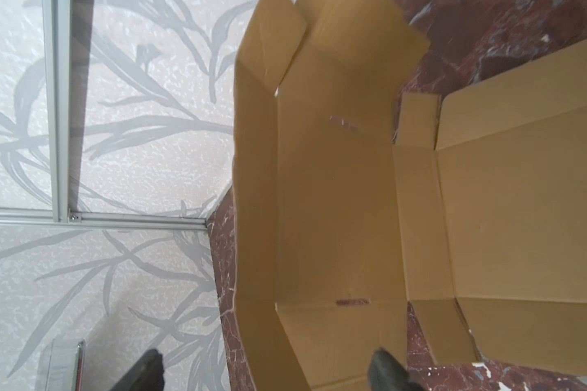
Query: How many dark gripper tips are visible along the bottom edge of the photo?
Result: Two
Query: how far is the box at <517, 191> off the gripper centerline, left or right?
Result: 22.3 cm right
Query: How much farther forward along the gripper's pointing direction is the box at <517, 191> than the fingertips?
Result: 15.5 cm
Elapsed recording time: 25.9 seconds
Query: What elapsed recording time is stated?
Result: 25.9 seconds
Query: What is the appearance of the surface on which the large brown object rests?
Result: Dark reddish, marble-patterned surface
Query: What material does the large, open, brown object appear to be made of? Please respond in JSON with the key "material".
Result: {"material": "cardboard"}
